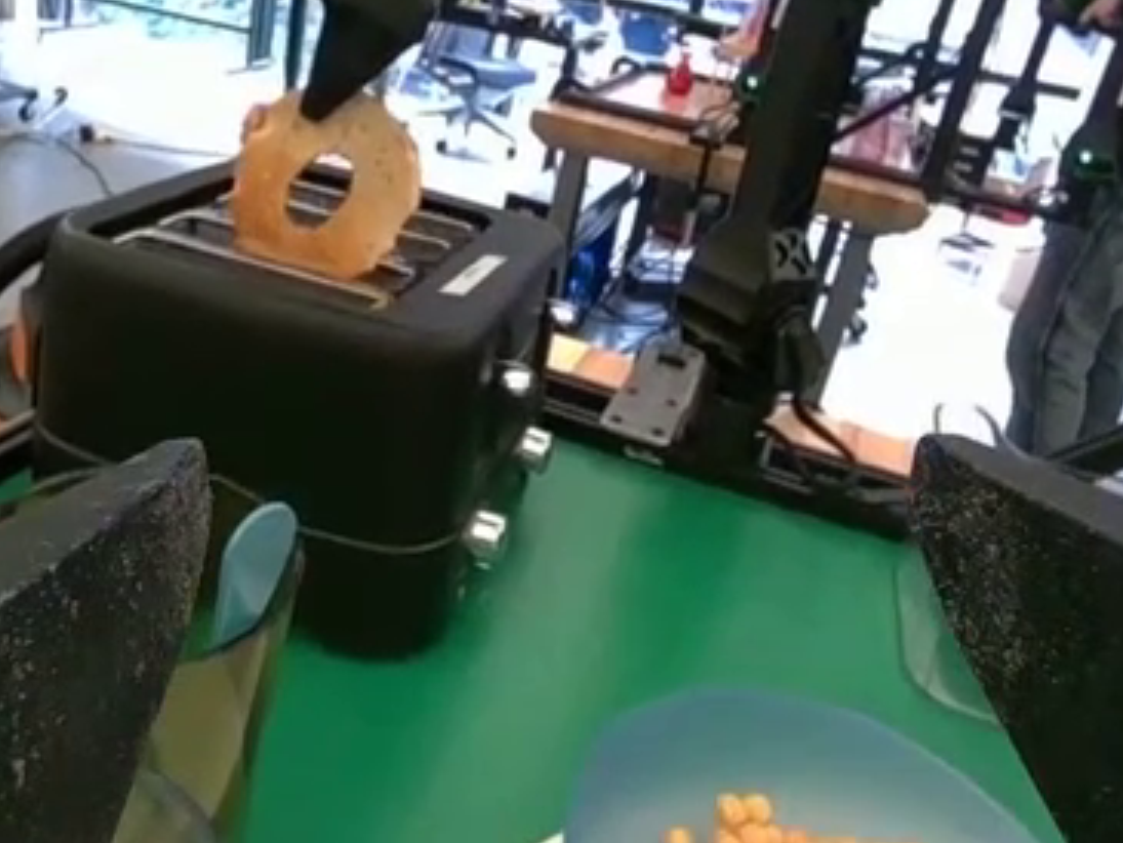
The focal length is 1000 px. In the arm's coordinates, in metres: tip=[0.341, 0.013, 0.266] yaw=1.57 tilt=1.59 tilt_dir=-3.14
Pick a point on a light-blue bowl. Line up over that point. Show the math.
Light-blue bowl: pixel (847, 779)
Going straight down, the gripper lands: below the image
Gap right in the image ≈ 0.181 m
Gap up in the image ≈ 0.208 m
Image right, in the arm's axes = (cos(yaw), sin(yaw)) = (cos(1.57), sin(1.57)) = (0.001, 1.000)
Image up, in the arm's axes = (-sin(yaw), cos(yaw)) = (-1.000, 0.001)
Move = gap right * image right + gap up * image up = 0.181 * (0.001, 1.000) + 0.208 * (-1.000, 0.001) = (-0.208, 0.181) m
New position = tip + move = (0.341, 0.013) + (-0.208, 0.181) = (0.133, 0.194) m
Distance to move = sqrt((-0.208)^2 + 0.181^2) = 0.276 m
Lined up already (within 0.02 m)? 0.276 >= 0.02, so no
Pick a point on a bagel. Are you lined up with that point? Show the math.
Bagel: pixel (343, 244)
Going straight down, the gripper lands: below the image
Gap right in the image ≈ -0.059 m
Gap up in the image ≈ 0.382 m
Image right, in the arm's axes = (cos(yaw), sin(yaw)) = (cos(1.57), sin(1.57)) = (0.001, 1.000)
Image up, in the arm's axes = (-sin(yaw), cos(yaw)) = (-1.000, 0.001)
Move = gap right * image right + gap up * image up = -0.059 * (0.001, 1.000) + 0.382 * (-1.000, 0.001) = (-0.382, -0.059) m
New position = tip + move = (0.341, 0.013) + (-0.382, -0.059) = (-0.041, -0.046) m
Distance to move = sqrt((-0.382)^2 + (-0.059)^2) = 0.387 m
Lined up (within 0.02 m)? 0.387 >= 0.02, so no
